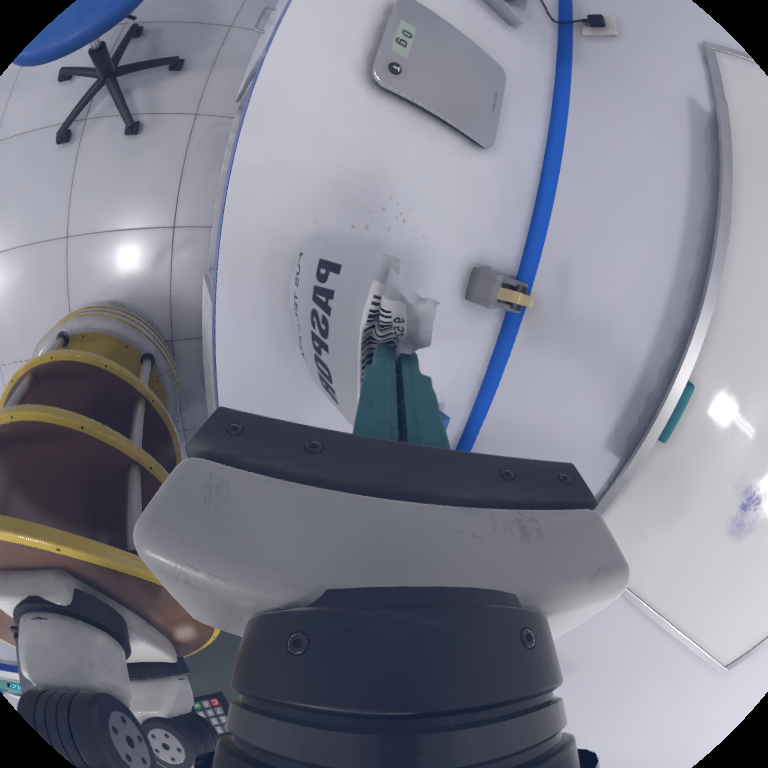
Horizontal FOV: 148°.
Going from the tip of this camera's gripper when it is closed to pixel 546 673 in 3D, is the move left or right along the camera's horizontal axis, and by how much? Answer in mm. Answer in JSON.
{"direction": "right", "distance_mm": 17}

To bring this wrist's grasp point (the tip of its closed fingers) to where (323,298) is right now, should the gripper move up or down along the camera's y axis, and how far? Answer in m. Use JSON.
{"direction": "up", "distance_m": 0.047}

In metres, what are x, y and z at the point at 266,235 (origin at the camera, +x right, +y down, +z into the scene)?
(-0.115, -0.145, 0.249)

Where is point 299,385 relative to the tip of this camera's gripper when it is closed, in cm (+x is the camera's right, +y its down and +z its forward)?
(-11.1, 1.4, 17.3)

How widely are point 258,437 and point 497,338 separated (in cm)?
59.3

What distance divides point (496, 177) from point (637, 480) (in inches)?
21.88

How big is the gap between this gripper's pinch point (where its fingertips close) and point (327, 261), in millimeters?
86

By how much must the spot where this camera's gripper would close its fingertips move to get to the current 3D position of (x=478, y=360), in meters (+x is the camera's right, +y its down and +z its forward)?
(0.185, -0.035, 0.391)

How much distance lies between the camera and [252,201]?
22.3cm

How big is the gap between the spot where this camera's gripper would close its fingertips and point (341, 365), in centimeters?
3.5

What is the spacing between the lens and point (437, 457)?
2.91 inches

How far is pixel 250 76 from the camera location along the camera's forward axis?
38.8 cm

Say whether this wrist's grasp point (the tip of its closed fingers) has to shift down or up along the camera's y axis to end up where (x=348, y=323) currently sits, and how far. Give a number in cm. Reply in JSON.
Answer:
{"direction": "up", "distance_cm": 2.4}

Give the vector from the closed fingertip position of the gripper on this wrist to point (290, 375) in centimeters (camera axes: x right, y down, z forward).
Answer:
(-11.8, 0.2, 15.9)

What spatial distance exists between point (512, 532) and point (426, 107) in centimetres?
40.4

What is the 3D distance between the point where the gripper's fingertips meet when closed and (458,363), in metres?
0.378

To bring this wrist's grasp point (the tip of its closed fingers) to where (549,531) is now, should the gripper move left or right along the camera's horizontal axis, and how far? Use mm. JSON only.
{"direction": "right", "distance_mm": 32}

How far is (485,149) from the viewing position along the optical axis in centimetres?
33.3

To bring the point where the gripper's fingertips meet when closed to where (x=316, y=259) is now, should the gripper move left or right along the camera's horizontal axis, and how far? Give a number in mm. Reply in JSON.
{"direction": "left", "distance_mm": 56}

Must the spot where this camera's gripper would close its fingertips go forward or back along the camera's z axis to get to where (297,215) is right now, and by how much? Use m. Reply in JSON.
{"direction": "forward", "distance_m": 0.071}
